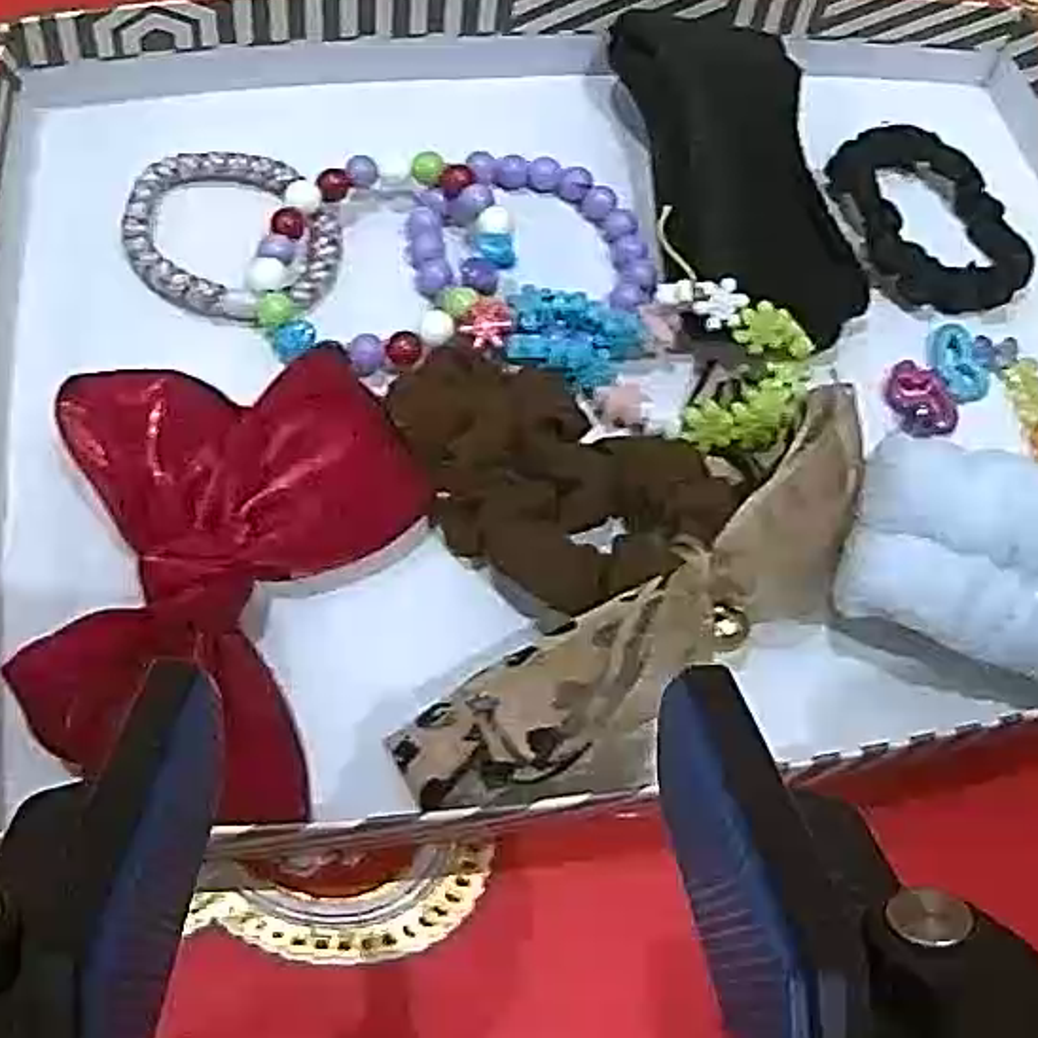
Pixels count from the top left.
Cutting away the image from the top down, is the red velvet bow at x=222, y=502 gone before the black scrunchie at x=917, y=281? No
Would the left-right distance between the brown scrunchie at x=497, y=434 and the red velvet bow at x=222, y=502 start shrinking if the brown scrunchie at x=497, y=434 rolled toward the left of the picture? Yes
On which side should I place a label so it stays clear of the tray at x=307, y=74, left or right? Right
Imagine arms parked at each side of the frame. Which arm, left or right, would need to stretch more to reach the red velvet bow at x=222, y=502? Right
Suppose the black scrunchie at x=917, y=281 gets bumped rightward in the photo. Does that move it toward the centre? No
Is the tray at x=307, y=74 farther from the right or left edge of the photo? Right
